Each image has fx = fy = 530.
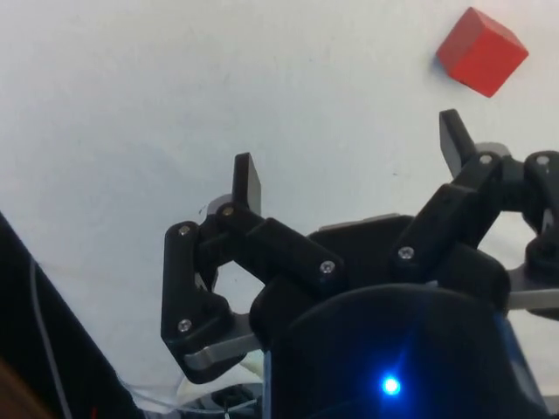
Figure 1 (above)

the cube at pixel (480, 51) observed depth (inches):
17.3
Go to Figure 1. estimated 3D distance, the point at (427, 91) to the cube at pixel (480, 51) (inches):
3.3
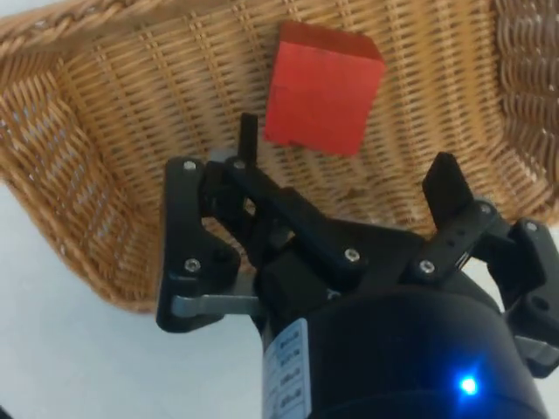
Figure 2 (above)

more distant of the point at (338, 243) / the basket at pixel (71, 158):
basket at pixel (71, 158)
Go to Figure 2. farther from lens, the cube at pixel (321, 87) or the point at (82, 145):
point at (82, 145)
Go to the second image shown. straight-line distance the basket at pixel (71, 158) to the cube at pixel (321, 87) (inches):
6.1
